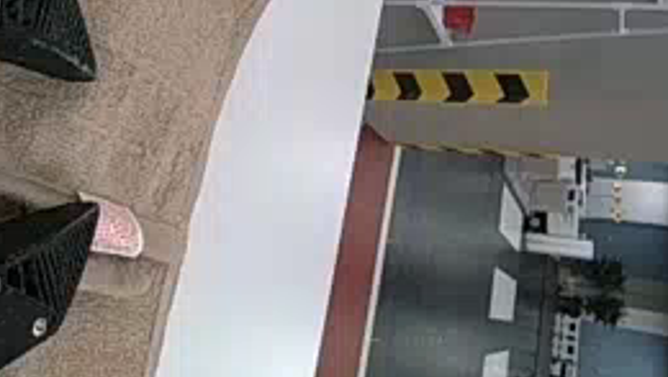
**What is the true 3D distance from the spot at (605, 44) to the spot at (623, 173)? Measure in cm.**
~1249.3 cm

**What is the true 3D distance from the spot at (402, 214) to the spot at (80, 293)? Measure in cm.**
~315.0 cm

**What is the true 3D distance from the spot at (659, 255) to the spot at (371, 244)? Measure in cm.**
~1195.1 cm

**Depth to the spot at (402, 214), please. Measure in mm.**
~3333 mm

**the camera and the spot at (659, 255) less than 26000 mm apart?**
Yes

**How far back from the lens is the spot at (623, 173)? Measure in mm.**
~13028 mm

